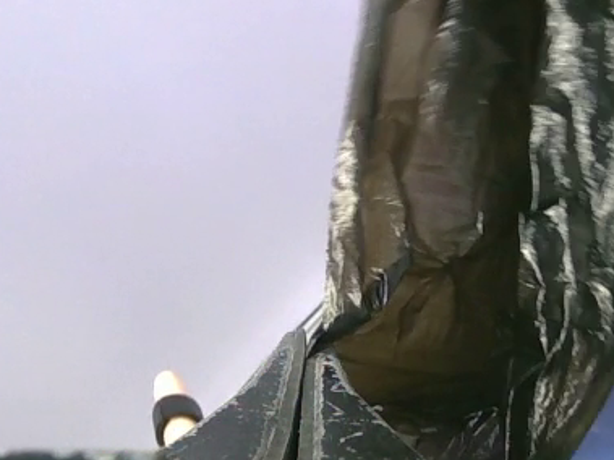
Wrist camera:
I want the one farther from the camera, the point at (59, 169) or the point at (344, 386).
Answer: the point at (59, 169)
I want the one farther from the camera, the point at (96, 120) or the point at (294, 144).
Answer: the point at (294, 144)
I want the one farther from the camera, the point at (415, 269) or the point at (224, 130).
Answer: the point at (224, 130)
